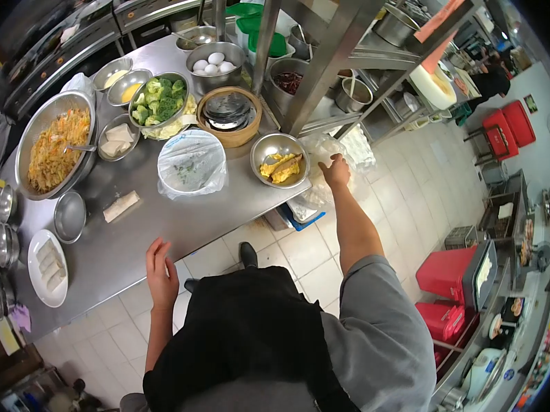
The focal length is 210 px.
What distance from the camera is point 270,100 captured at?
1.857ft

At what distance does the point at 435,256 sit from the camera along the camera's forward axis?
1614 millimetres

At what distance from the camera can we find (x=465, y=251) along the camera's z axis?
140.9 cm

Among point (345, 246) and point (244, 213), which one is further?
point (244, 213)

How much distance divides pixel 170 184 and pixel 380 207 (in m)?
1.520

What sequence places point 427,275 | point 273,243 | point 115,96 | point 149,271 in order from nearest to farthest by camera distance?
1. point 149,271
2. point 115,96
3. point 273,243
4. point 427,275

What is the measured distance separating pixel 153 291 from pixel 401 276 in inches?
73.96

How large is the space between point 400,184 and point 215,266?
1654 mm

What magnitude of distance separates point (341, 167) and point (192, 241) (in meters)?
0.468

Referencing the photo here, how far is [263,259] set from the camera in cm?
133.6

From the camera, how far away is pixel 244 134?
51.8 centimetres

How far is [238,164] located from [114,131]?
0.390m

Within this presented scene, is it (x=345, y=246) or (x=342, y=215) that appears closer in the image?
(x=345, y=246)

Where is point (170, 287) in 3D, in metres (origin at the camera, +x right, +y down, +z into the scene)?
(-0.213, 0.167, 0.373)

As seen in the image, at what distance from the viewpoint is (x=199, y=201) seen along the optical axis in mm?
543

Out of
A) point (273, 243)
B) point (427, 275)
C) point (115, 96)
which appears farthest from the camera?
point (427, 275)

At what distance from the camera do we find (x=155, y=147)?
533 millimetres

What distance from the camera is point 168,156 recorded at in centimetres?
46.5

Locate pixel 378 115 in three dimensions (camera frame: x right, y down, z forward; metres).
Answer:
(0.885, -0.776, 1.534)

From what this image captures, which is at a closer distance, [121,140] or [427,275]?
[121,140]

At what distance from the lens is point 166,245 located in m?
0.399

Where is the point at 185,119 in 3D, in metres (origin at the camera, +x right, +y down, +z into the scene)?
(-0.225, -0.225, 0.477)

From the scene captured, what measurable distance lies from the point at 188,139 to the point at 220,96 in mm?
162
